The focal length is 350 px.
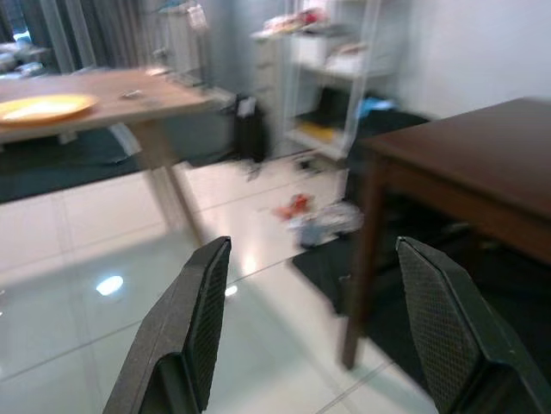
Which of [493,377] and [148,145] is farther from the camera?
[148,145]

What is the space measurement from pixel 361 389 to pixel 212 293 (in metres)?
0.94

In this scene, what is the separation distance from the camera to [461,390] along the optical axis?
7.3 centimetres

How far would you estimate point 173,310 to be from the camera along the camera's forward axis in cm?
7.6

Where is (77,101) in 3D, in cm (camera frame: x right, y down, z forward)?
(-45.5, -23.3, 79.4)

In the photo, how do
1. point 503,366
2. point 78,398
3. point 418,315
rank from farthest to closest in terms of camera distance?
1. point 78,398
2. point 418,315
3. point 503,366

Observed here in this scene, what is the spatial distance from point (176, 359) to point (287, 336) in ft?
3.32

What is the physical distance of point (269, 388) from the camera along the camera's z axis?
34.58 inches

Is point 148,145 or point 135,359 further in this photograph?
point 148,145

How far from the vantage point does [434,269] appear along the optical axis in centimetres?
8.7

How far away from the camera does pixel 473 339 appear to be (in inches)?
2.70

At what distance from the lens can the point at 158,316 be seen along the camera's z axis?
2.99 inches

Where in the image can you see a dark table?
(457, 172)

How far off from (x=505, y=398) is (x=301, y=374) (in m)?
0.94

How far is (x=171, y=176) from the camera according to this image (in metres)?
0.93

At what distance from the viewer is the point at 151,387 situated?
0.06 m

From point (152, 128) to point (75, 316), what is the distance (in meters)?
0.67

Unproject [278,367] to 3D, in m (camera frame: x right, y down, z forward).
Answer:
(0.006, 0.441, 0.929)
